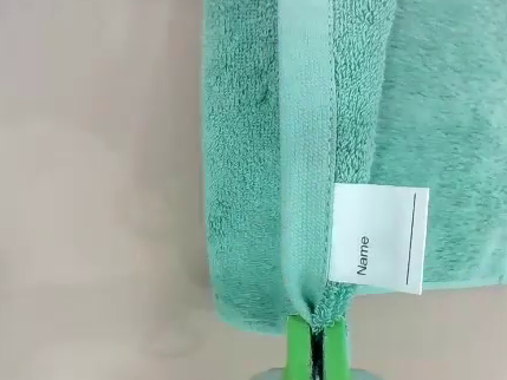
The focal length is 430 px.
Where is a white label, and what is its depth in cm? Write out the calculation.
Pixel: (378, 241)
Edges: (331, 234), (424, 241)
Size in the image = √((424 - 331)² + (241 - 234)²) = 93 px
Physical size ≈ 3.0 cm
Distance from the camera = focal length · physical size / size in the image = 430 · 3.0 / 93 = 13.9 cm
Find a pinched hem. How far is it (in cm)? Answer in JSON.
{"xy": [303, 122], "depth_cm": 13.8}
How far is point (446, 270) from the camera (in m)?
0.255
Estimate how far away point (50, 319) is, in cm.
21.8
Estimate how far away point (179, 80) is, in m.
0.187
